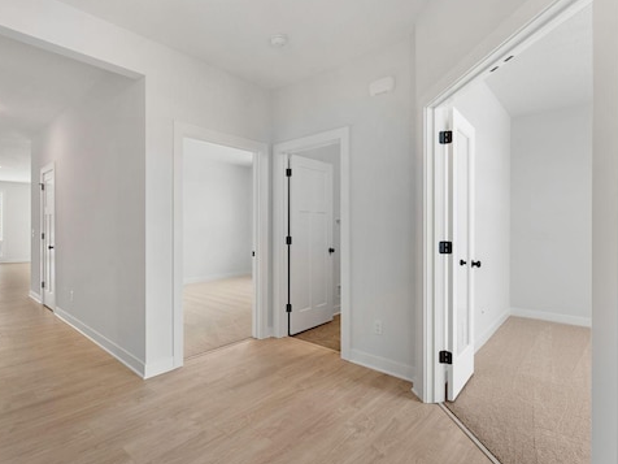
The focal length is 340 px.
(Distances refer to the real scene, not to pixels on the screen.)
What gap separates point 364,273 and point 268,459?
1651mm

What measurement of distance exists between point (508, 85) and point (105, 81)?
421 centimetres

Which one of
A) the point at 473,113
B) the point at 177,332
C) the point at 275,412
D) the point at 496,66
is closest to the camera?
the point at 496,66

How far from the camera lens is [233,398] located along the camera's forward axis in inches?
95.3

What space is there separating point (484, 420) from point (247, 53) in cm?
331

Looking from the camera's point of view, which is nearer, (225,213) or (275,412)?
(275,412)

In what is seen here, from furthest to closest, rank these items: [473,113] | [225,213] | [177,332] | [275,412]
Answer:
[225,213] → [473,113] → [177,332] → [275,412]

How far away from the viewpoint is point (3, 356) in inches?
120

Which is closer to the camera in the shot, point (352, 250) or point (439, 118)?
point (439, 118)

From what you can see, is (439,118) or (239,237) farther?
(239,237)

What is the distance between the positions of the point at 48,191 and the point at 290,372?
4.65 meters

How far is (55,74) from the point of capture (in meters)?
3.17

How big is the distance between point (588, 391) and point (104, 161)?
4626 millimetres

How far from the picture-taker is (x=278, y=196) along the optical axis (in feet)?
12.2

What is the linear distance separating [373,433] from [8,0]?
342 centimetres

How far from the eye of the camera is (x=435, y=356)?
2409 mm

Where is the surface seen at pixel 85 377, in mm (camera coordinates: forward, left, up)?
(2699, 1833, -1185)

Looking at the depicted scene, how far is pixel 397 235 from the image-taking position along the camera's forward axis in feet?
9.29

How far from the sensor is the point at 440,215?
7.90 ft

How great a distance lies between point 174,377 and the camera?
273 cm

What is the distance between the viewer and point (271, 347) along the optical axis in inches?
136

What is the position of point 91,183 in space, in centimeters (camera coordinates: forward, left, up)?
(356, 236, 52)

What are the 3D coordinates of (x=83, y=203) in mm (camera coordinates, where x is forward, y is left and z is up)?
(3739, 2570, 326)
